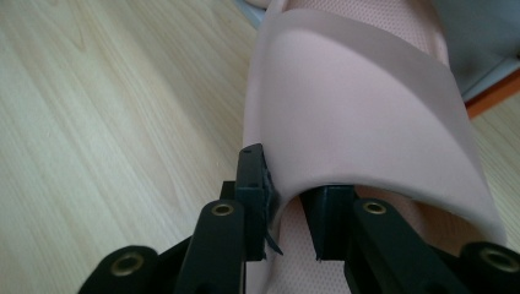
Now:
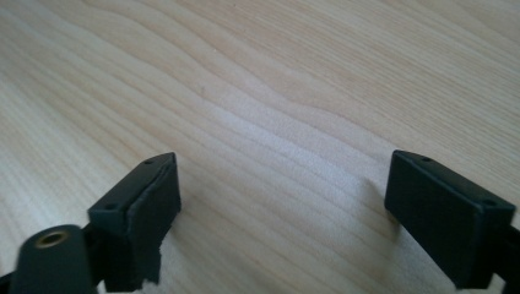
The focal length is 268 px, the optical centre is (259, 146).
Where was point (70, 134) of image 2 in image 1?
out of view
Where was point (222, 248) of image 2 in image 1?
out of view
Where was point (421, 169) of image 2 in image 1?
on the gripper
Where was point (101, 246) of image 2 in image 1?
on the gripper
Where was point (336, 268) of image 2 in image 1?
out of view
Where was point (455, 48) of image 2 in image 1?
out of view
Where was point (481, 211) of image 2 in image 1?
on the gripper
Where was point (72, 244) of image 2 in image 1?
on the gripper
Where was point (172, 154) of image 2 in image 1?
on the gripper
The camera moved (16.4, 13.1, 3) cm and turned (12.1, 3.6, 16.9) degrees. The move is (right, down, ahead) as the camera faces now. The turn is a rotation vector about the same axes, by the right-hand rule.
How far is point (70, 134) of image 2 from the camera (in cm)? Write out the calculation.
Match in image 1: out of view, so can't triangulate
Estimated depth ~ 11.6 cm
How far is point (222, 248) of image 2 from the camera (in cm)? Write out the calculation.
Match in image 1: out of view, so can't triangulate
Estimated depth ~ 9.5 cm
